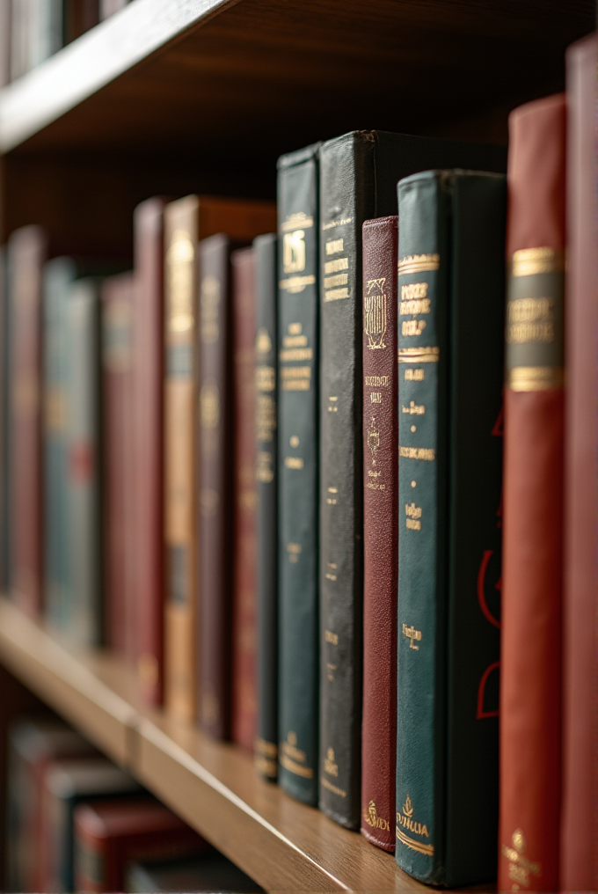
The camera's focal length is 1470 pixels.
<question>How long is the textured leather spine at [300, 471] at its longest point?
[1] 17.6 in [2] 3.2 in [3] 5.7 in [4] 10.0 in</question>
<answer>4</answer>
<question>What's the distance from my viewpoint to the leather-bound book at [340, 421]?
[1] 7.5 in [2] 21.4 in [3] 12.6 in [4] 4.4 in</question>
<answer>2</answer>
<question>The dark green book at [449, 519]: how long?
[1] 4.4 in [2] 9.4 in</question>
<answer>2</answer>
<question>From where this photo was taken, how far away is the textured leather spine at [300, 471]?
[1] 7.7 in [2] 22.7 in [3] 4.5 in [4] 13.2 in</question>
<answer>2</answer>
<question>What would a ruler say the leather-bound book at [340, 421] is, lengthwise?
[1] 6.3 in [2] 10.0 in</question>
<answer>2</answer>
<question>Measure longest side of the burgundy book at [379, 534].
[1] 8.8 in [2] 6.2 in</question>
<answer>1</answer>
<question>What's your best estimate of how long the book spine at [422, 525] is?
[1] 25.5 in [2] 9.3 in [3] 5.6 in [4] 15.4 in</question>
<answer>2</answer>
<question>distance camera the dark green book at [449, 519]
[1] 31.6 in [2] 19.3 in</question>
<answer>2</answer>
